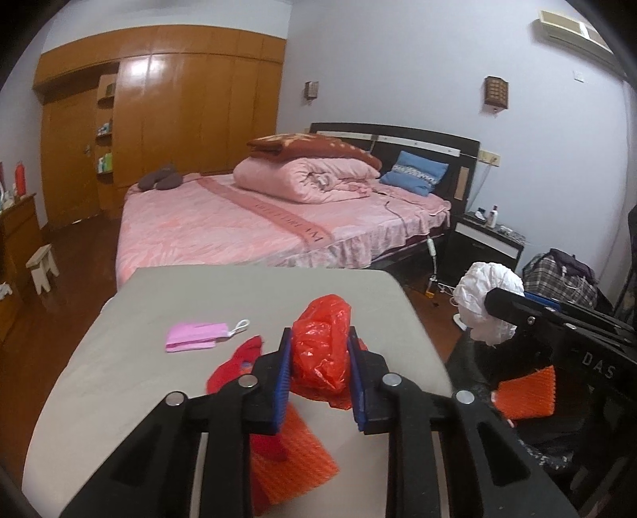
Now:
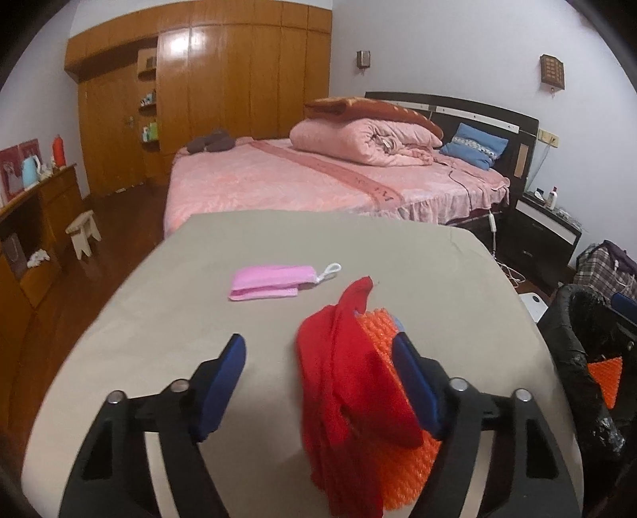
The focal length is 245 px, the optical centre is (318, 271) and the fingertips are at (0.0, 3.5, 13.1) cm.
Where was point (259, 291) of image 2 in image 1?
[186, 344]
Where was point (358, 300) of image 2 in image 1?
[249, 355]
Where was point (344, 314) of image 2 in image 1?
[233, 368]
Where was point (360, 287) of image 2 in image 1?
[251, 344]
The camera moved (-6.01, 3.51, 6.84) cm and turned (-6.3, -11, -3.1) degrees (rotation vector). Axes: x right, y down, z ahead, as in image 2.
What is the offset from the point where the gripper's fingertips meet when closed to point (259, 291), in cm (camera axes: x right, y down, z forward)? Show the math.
In image 1: (186, 344)
Lens distortion: too large to triangulate
Depth by eye ~ 25.3 cm
Right of the camera ~ -6.3 cm
Down from the camera ~ 2.1 cm
Offset = (right, down, depth) - fingertips = (-6.3, 2.1, 25.3) - (0.0, 3.5, 13.1) = (-6.3, -1.4, 12.2) cm
Between the fingers? no
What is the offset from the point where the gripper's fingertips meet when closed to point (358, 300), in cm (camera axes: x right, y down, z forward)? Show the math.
In image 1: (249, 355)
Lens distortion: too large to triangulate
Depth by eye ~ 17.9 cm
Right of the camera = (x - centre x) * depth / focal length = (358 - 318) * 17.9 / 245 = 2.9 cm
Down from the camera = (y - centre y) * depth / focal length = (300 - 271) * 17.9 / 245 = 2.1 cm
Offset = (right, down, depth) - fingertips = (2.9, 2.1, 17.9) - (0.0, 3.5, 13.1) = (2.9, -1.4, 4.8) cm
Between the fingers? no
